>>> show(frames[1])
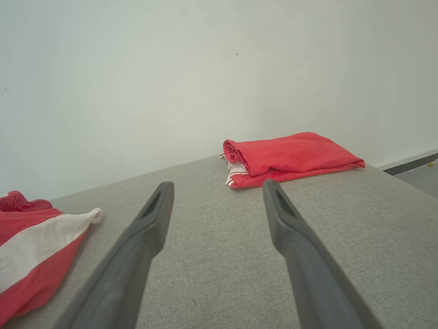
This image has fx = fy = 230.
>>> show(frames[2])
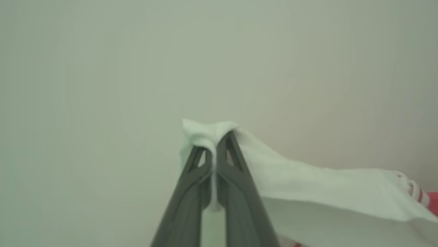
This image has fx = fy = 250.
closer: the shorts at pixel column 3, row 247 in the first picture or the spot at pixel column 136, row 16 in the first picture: shorts at pixel column 3, row 247 in the first picture
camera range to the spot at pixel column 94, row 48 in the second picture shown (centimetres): 23.3
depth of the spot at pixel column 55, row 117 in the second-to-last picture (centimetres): 57.3
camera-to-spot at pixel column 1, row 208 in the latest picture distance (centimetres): 21.0
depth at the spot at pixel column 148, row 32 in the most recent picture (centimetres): 24.9
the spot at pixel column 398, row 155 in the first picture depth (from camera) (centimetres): 78.6
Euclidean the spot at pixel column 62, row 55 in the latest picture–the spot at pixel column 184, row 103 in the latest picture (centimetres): 12.5
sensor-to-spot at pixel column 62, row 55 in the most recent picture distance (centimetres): 22.4
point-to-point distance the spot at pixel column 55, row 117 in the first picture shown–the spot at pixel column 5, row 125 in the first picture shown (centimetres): 12.3
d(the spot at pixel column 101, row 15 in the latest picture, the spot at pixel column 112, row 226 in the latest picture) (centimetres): 21.1
